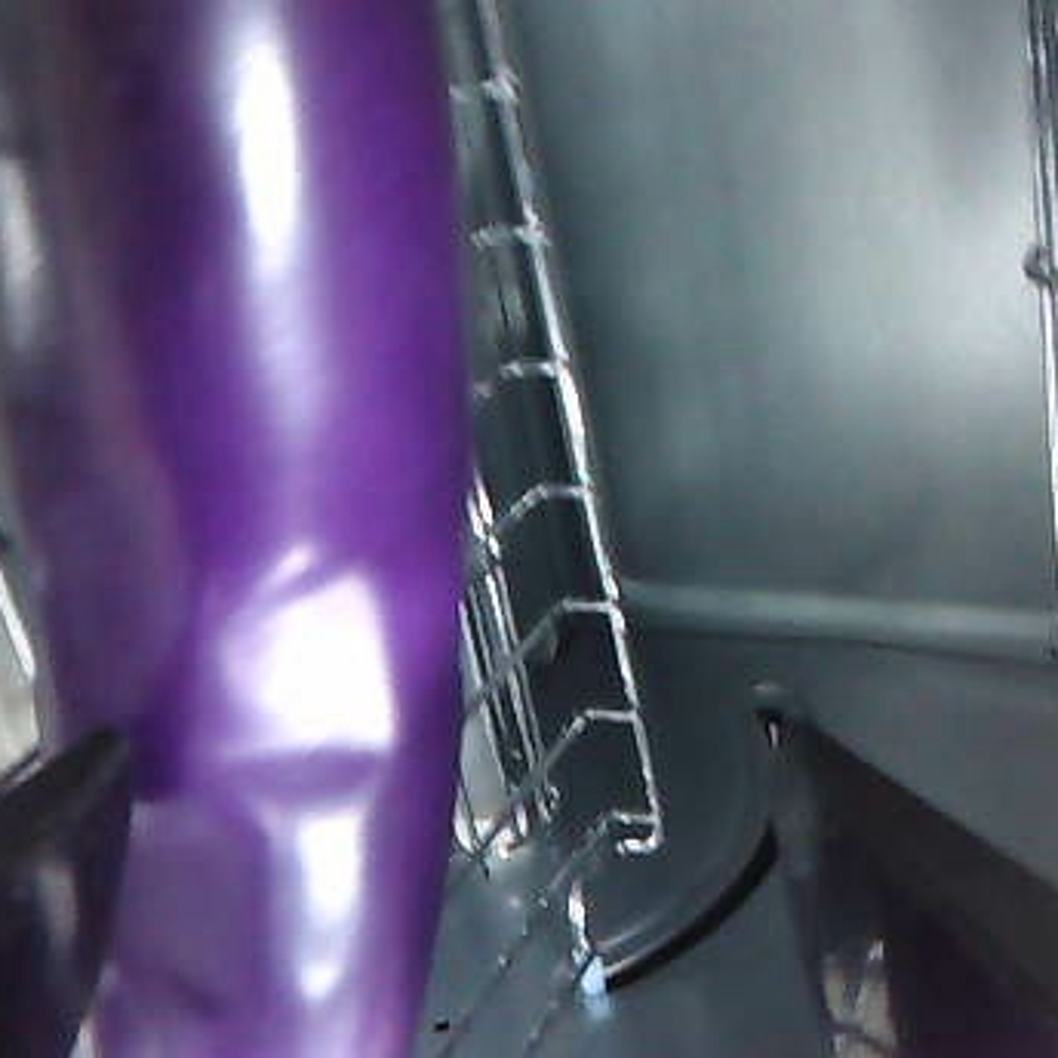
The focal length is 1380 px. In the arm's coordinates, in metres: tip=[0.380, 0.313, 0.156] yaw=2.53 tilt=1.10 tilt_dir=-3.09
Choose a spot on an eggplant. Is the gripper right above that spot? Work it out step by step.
Eggplant: at (173, 35)
Spot straight below the gripper: (426, 770)
Error right in the image ≈ -0.039 m
Error up in the image ≈ 0.053 m
Image right, in the arm's axes = (cos(yaw), sin(yaw)) = (cos(2.53), sin(2.53)) = (-0.819, 0.574)
Image up, in the arm's axes = (-sin(yaw), cos(yaw)) = (-0.574, -0.819)
Move = error right · image right + error up · image up = -0.039 · (-0.819, 0.574) + 0.053 · (-0.574, -0.819) = (0.002, -0.066) m
New position = tip + move = (0.380, 0.313) + (0.002, -0.066) = (0.382, 0.247) m
Length of the move = √(0.002² + (-0.066)²) = 0.066 m
Lined up (within 0.02 m)? 0.066 ≥ 0.02, so no
